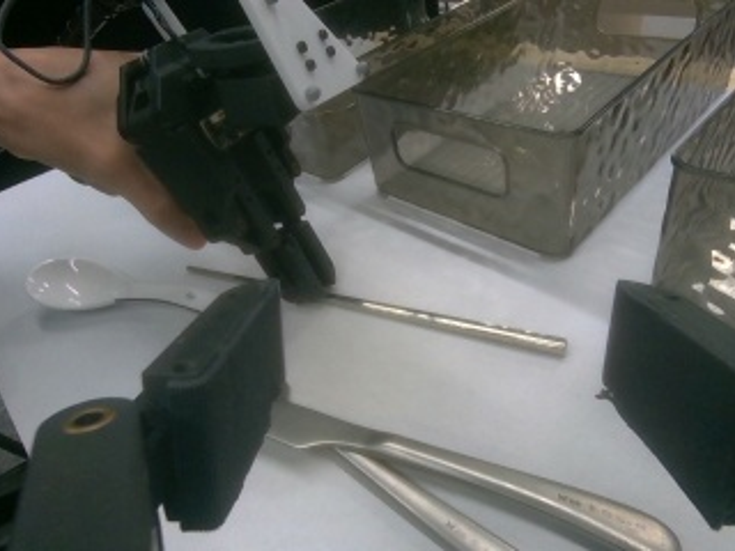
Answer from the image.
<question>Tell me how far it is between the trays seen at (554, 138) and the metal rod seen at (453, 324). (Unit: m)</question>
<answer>0.102</answer>
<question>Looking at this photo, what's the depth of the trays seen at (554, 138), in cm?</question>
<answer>22.5</answer>
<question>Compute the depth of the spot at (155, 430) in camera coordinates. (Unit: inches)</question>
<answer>2.7</answer>
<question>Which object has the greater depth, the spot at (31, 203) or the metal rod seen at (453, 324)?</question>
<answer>spot at (31, 203)</answer>
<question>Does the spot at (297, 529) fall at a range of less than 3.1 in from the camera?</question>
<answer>No.</answer>
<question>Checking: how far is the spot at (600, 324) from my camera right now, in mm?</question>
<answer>234</answer>
